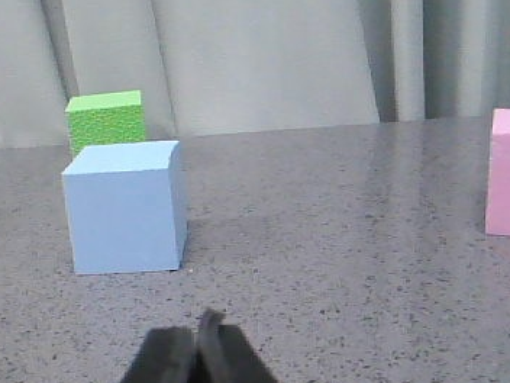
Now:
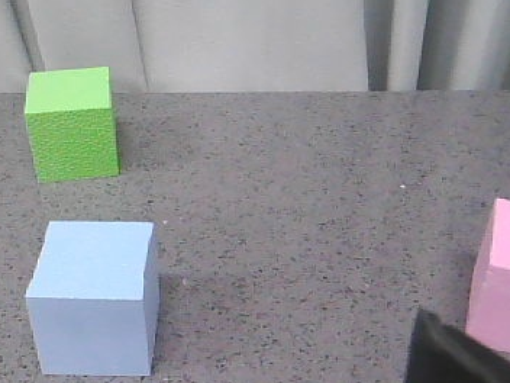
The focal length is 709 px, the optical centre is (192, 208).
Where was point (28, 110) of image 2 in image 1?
[69, 112]
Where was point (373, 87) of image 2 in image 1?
[384, 120]
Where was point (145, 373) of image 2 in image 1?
[173, 267]
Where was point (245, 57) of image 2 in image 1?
[263, 97]
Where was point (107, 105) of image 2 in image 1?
[139, 102]
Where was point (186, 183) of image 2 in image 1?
[212, 175]
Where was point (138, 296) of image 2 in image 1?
[164, 168]
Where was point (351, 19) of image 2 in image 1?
[355, 55]
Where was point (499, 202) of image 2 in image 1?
[497, 110]
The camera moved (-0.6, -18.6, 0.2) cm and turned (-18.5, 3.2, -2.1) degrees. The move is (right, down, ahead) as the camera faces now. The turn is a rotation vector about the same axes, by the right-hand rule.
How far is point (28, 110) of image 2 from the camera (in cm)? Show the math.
Same point in image 1: (69, 112)
Lens distortion: small
Corrected for the turn = (69, 112) rotated by (18.5, -3.2, 2.1) degrees = (21, -150)
Shift in y = -150 − 110 = -260 px
Pixels from centre = -150 − 208 = -358 px
Depth = (focal length × move down − pixels from centre × move ahead) / shift = (709 × (-18.6) − (-358) × 0.2) / (-260) = (-13187.4 − (-71.6)) / (-260) = -13115.8 / (-260) = 50.4 cm
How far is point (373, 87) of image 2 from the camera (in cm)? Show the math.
Same point in image 1: (384, 120)
Lens distortion: small
Corrected for the turn = (384, 120) rotated by (18.5, -3.2, 2.1) degrees = (366, -121)
Shift in y = -121 − 87 = -208 px
Pixels from centre = -121 − 208 = -329 px
Depth = (focal length × move down − pixels from centre × move ahead) / shift = (709 × (-18.6) − (-329) × 0.2) / (-208) = (-13187.4 − (-65.8)) / (-208) = -13121.6 / (-208) = 63.1 cm
